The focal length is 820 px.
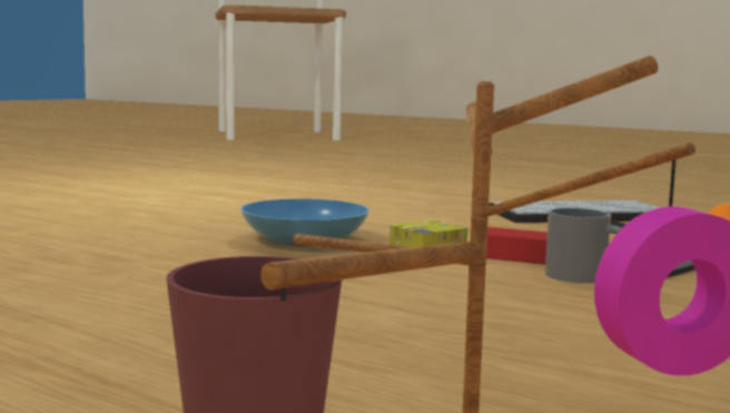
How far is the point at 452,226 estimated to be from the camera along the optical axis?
3.809 feet

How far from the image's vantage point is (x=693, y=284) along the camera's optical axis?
99.3cm

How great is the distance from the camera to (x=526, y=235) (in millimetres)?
1092

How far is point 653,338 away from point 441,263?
4.90 inches

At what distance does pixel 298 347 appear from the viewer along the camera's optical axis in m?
0.367

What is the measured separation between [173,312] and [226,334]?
0.114 ft

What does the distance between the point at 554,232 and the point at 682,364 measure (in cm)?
64.9

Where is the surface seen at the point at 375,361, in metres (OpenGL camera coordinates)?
(0.009, -0.132, -0.701)

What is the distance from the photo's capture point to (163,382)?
640mm

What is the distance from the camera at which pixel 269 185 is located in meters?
1.741

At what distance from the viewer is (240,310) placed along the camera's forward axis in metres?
0.354

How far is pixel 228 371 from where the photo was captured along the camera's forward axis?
14.26 inches

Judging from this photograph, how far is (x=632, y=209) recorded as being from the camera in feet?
4.698

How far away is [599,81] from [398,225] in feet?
2.301

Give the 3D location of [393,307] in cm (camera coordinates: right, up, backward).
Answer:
(3.0, -10.6, -86.0)

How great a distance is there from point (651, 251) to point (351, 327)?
18.85 inches

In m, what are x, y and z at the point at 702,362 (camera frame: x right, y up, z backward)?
(0.145, -0.067, -0.355)
